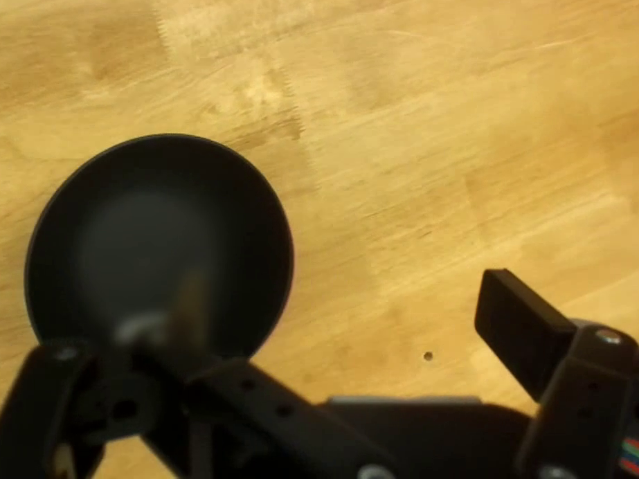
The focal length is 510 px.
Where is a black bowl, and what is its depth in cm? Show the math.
Pixel: (165, 213)
Endpoints: (35, 231), (293, 253)
Apparent size = √((293 - 35)² + (253 - 231)²) = 259 px
True size ≈ 17.1 cm
Distance = focal length × true size / apparent size = 510 × 17.1 / 259 = 33.7 cm
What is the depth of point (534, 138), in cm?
44.9
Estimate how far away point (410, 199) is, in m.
0.431
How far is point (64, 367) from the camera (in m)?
0.102
